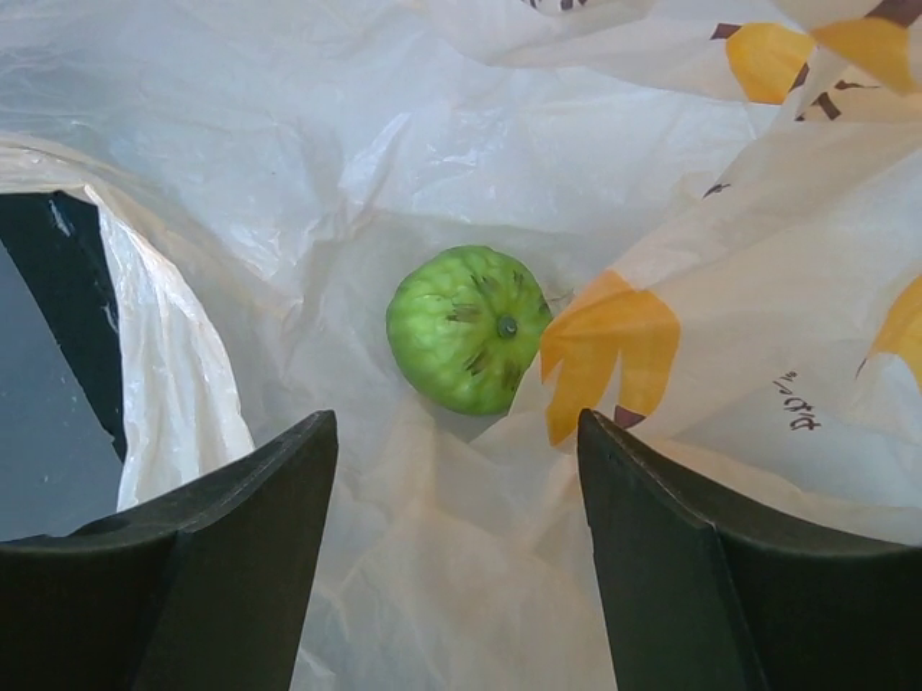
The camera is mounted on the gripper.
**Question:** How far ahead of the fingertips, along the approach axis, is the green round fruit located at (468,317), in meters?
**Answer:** 0.083 m

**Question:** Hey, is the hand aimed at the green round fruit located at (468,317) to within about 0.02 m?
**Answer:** No

